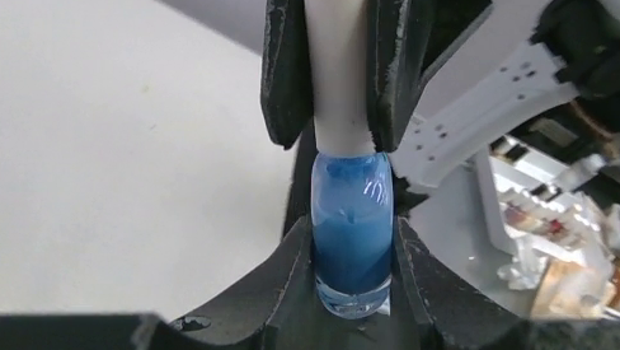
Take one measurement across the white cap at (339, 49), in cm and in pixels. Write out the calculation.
Actual size ≈ 1.3 cm
Endpoints: (309, 50), (366, 49)
Size in the image = √((366 − 309)² + (50 − 49)²) = 57 px
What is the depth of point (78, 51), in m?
0.577
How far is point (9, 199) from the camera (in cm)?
44.6
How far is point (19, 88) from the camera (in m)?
0.510
